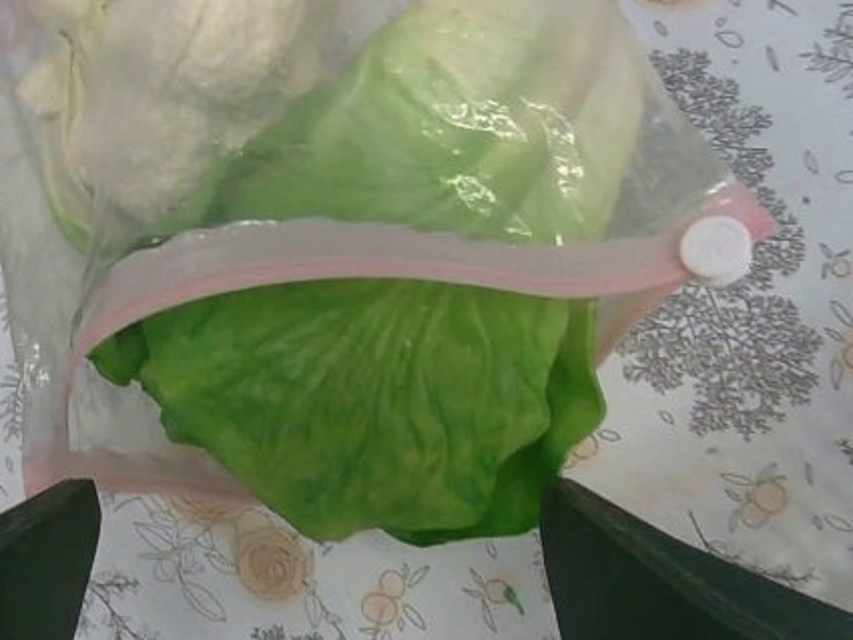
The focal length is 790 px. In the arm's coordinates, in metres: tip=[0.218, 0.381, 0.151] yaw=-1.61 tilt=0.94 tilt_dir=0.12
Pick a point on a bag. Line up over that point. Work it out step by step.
Bag: at (352, 175)
Going straight down, the gripper lands at: (355, 485)
Gap right in the image ≈ 0.000 m
Gap up in the image ≈ 0.074 m
Image right, in the arm's axes = (cos(yaw), sin(yaw)) = (cos(-1.61), sin(-1.61)) = (-0.039, -0.999)
Image up, in the arm's axes = (-sin(yaw), cos(yaw)) = (0.999, -0.039)
Move = gap right × image right + gap up × image up = 0.000 × (-0.039, -0.999) + 0.074 × (0.999, -0.039) = (0.074, -0.003) m
New position = tip + move = (0.218, 0.381) + (0.074, -0.003) = (0.292, 0.378) m
Distance to move = √(0.074² + (-0.003)²) = 0.074 m
Lined up to begin with (within 0.02 m)? 0.074 ≥ 0.02, so no
